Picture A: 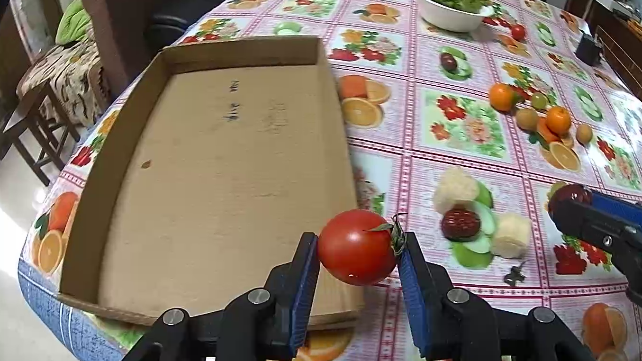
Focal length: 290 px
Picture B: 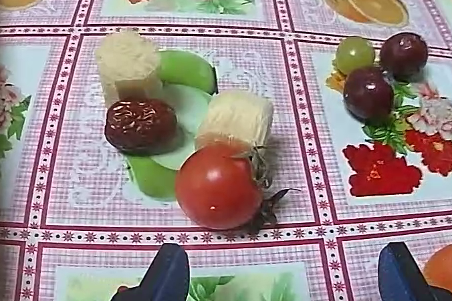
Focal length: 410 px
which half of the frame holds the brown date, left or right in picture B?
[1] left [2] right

[1] left

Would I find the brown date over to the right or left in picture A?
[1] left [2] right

[2] right

